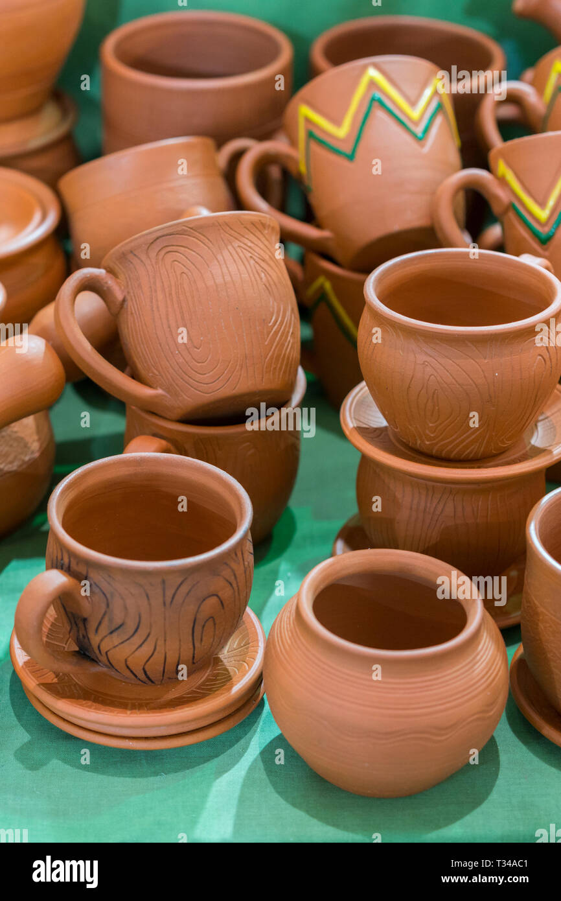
What's the camera's distance to the zigzag painted mug at [364, 159]?
108.5 cm
Which of the wood grain textured cup at [194, 318] and the round clay pot at [385, 674] is at the front, depth-wise?
The round clay pot
Between the clay saucer at [143, 699] and pixel [188, 183], which is nearer the lens?
The clay saucer at [143, 699]
Distance of pixel [166, 378] from camera < 43 cm? Answer yes or no.
No
For this image, determine the depth of pixel [186, 602].
83.7 cm
Please report the distance between the lens and pixel [320, 182].
110.8 cm
